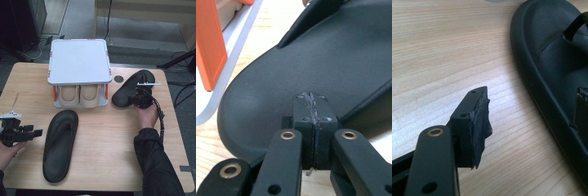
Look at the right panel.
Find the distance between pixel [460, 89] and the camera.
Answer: roughly 14.9 centimetres
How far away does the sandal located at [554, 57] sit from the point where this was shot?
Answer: roughly 16.7 centimetres
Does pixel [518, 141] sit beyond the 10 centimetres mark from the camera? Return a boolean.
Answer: true
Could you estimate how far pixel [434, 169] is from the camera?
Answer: roughly 5.6 centimetres
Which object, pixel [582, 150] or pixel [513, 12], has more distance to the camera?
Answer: pixel [513, 12]
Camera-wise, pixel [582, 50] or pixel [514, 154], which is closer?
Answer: pixel [514, 154]
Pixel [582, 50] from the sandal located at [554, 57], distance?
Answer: roughly 3.9 centimetres
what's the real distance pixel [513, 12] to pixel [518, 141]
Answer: roughly 14.4 centimetres
